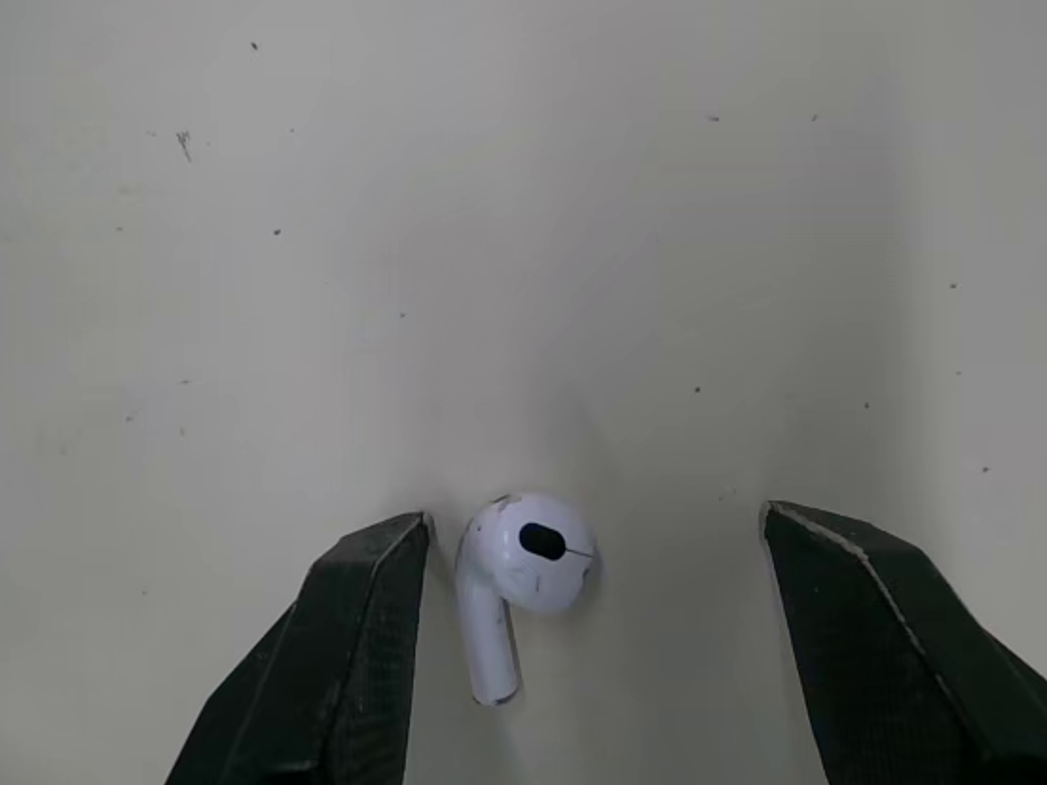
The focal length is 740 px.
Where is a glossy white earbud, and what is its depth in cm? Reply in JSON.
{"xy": [526, 554], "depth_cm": 9.7}
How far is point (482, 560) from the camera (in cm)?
9.8
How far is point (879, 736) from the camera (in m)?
0.071
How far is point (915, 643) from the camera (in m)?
0.065
